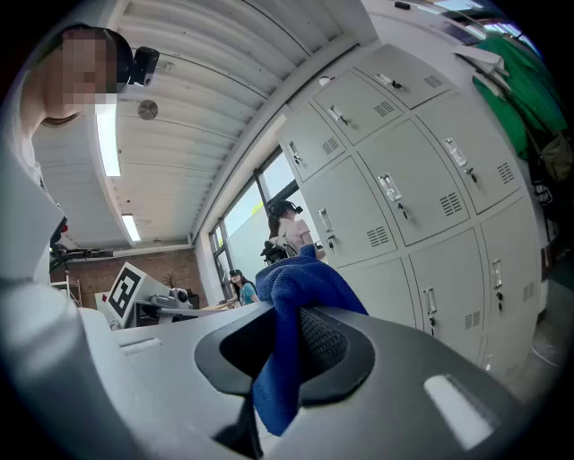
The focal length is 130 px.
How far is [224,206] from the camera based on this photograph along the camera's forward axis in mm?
2649

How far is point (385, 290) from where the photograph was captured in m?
0.445

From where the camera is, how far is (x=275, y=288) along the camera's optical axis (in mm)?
98

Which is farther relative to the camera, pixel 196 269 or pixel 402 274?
pixel 196 269

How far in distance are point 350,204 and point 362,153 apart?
0.730 feet

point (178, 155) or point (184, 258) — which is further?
point (184, 258)

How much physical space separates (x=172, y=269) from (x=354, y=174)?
4848 mm

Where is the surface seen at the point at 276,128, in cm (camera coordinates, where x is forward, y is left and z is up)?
(141.9, 13.8, 126.9)

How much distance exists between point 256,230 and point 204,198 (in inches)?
57.86

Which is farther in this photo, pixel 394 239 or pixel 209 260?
pixel 209 260

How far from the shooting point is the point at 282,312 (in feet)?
0.293

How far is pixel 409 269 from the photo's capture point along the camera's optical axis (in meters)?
0.386

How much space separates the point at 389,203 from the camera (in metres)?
0.427

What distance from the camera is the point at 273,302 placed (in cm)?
9.6

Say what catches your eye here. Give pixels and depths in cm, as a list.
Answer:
- lockers (404,199): 39.1 cm
- cloth (291,297): 9.2 cm

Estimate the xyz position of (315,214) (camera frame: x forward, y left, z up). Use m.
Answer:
(0.642, -0.131, 0.085)

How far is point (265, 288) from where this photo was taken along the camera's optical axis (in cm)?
10.6

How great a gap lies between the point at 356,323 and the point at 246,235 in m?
2.480
